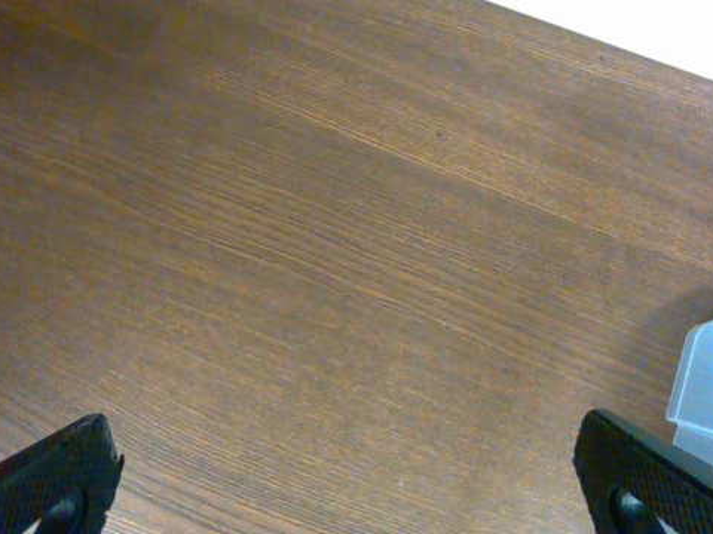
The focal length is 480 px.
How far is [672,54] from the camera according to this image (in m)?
0.355

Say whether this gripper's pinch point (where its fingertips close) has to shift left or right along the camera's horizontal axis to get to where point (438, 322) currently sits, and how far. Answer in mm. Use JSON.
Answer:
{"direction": "right", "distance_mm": 55}

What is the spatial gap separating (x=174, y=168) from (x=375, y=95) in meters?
0.148

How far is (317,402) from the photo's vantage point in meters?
0.299

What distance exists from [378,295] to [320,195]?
0.079 metres

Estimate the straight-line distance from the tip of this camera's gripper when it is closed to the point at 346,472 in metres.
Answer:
0.216

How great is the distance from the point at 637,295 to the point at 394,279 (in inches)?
6.41

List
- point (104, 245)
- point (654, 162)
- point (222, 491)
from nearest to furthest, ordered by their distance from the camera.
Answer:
point (222, 491), point (104, 245), point (654, 162)

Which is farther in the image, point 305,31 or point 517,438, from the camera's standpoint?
point 305,31

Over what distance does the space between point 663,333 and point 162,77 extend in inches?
15.12

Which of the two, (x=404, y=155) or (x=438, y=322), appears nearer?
(x=438, y=322)

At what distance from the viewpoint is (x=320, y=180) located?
329 mm

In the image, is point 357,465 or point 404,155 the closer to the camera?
point 357,465

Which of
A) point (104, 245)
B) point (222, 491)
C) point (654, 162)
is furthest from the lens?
point (654, 162)

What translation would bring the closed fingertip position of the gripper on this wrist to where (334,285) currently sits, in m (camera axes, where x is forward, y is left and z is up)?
(0.219, 0.013, 0.022)

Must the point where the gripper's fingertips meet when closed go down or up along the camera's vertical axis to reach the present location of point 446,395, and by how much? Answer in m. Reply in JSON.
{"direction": "down", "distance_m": 0.047}

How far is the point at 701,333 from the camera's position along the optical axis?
314 millimetres

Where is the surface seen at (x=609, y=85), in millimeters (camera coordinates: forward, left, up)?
(351, -185, 133)

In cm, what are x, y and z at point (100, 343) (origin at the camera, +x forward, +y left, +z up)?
(30.2, 16.2, -4.8)

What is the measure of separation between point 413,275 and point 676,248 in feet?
0.597

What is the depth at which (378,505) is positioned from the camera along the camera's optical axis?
0.945 feet

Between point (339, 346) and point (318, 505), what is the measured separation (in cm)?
9.5

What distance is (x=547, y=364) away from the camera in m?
0.309

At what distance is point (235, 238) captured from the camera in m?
0.318

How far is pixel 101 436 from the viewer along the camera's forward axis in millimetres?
90

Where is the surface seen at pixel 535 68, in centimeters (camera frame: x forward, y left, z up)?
(35.2, -13.1, 14.5)

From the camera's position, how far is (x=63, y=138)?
0.329 metres
